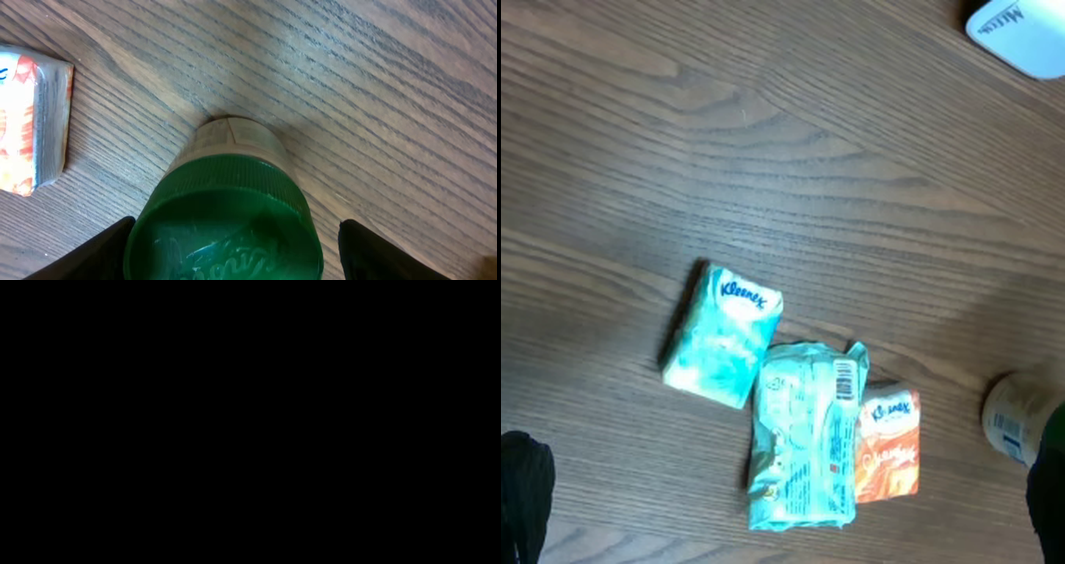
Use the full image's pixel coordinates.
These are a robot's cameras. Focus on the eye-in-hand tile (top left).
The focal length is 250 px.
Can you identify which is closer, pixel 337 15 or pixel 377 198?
pixel 337 15

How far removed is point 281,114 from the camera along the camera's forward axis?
0.499 ft

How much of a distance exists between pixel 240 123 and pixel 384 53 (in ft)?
0.297

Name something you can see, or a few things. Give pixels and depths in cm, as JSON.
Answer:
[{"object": "green-lidded bottle", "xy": [226, 226], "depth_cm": 7.5}]

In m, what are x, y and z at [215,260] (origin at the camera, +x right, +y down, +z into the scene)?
(-0.009, 0.038, 0.077)

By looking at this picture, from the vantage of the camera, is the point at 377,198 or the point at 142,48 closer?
the point at 142,48

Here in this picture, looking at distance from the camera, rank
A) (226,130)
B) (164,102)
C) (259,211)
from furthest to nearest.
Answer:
(164,102) > (226,130) > (259,211)

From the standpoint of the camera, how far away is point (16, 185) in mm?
133

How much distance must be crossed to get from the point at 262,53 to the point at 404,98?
8.9cm

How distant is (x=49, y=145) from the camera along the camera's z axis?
13.9cm

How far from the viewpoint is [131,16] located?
0.441 feet

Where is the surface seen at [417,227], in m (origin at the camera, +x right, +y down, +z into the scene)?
(0.122, 0.063, 0.178)

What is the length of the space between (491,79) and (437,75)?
0.105ft

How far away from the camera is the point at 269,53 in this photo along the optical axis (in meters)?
0.141

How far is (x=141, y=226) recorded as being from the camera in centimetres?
7.3

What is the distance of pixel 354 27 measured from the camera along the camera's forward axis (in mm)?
137

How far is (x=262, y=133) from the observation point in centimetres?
14.3

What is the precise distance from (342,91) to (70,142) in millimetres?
170
